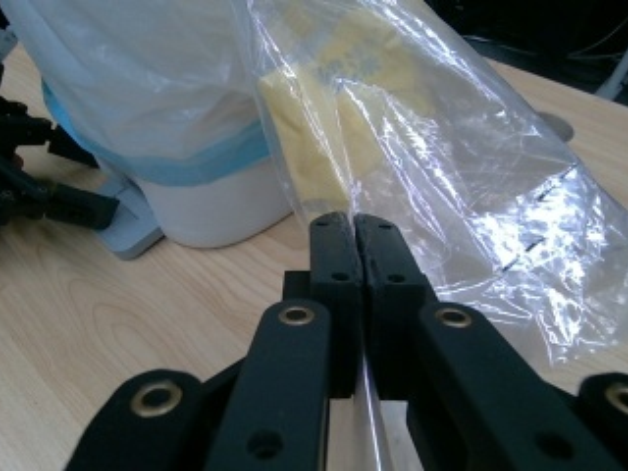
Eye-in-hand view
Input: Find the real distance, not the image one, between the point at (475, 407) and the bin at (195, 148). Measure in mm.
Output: 196 mm
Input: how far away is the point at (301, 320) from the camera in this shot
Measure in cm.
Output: 7.1 cm
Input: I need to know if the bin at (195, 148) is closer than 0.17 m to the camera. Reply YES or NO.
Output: NO
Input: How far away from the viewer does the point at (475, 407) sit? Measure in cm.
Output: 5.3 cm
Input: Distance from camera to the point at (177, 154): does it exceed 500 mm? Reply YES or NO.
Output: NO
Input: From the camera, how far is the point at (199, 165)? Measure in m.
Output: 0.231 m
